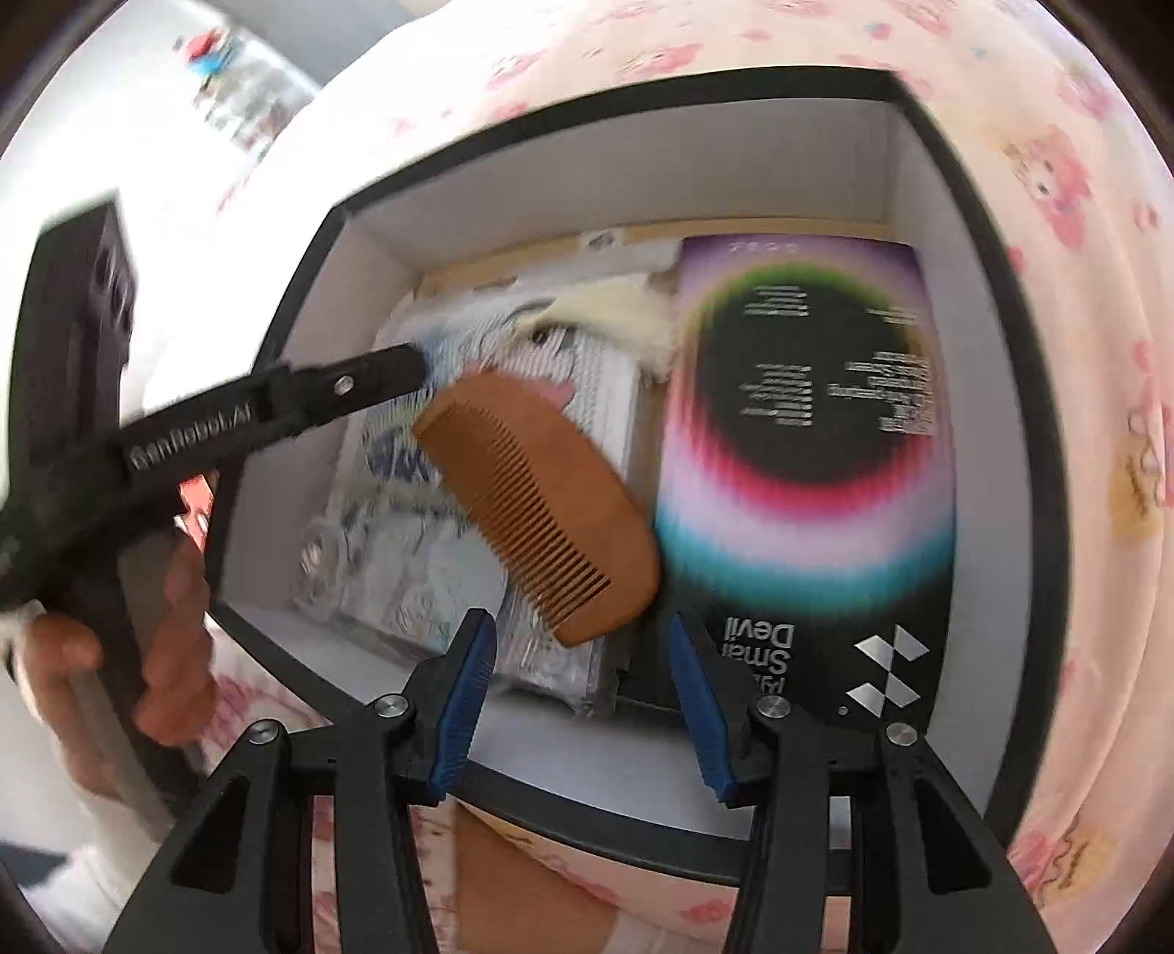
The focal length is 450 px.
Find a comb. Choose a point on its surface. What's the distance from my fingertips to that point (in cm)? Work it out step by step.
Where the fingertips would meet: pixel (586, 625), depth ≈ 12.9 cm
Comb: pixel (552, 508), depth ≈ 14.3 cm
Ahead = object depth - fingertip depth = 14.3 - 12.9 = 1.4 cm
Right of the fingertips ≈ -1.1 cm
Down from the fingertips ≈ -3.4 cm
Straight-line distance = sqrt(ahead^2 + right^2 + down^2) = sqrt(1.4^2 + (-1.1)^2 + (-3.4)^2) = 3.8 cm
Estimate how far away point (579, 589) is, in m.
0.14
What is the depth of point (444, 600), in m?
0.17
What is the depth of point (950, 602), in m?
0.10
